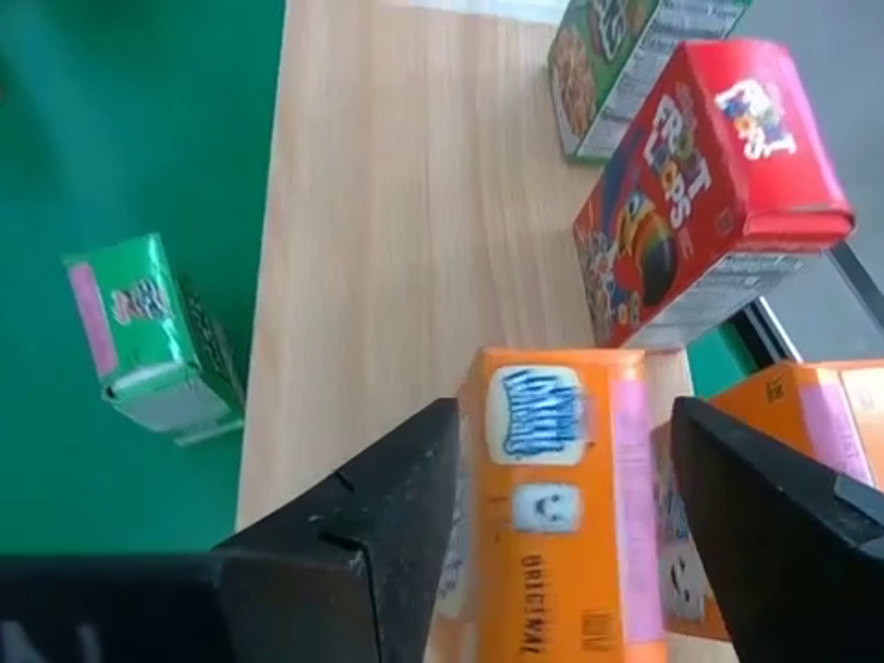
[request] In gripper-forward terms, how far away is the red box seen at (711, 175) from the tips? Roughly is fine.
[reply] The remaining forward travel before the fingers are even with the red box seen at (711, 175) is 9 cm.
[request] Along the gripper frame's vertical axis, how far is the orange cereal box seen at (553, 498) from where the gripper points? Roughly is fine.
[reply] The up/down offset of the orange cereal box seen at (553, 498) from the tool axis, in the tool frame, is 2 cm down.
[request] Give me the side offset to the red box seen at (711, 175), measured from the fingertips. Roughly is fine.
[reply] To be in line with the red box seen at (711, 175), the fingertips should slide 5 cm right.
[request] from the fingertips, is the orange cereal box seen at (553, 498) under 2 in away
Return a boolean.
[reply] True
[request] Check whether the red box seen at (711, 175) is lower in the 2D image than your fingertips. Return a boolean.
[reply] False.
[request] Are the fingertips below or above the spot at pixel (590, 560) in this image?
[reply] In the image, the fingertips are above the spot at pixel (590, 560).
